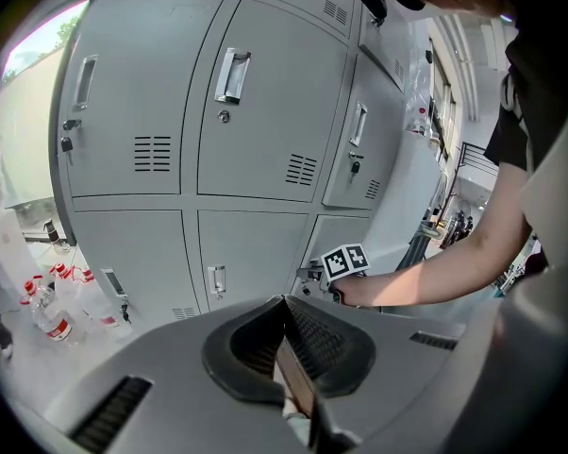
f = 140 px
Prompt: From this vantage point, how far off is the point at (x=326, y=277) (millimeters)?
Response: about 326 millimeters

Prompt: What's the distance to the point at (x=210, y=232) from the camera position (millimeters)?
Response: about 284 millimeters

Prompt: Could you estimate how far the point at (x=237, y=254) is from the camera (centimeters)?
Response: about 33.8 centimeters

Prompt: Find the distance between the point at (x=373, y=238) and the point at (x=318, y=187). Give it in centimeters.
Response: about 38.2 centimeters

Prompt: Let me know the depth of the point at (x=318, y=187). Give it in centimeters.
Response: about 34.3 centimeters

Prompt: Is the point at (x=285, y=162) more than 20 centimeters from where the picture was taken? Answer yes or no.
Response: yes

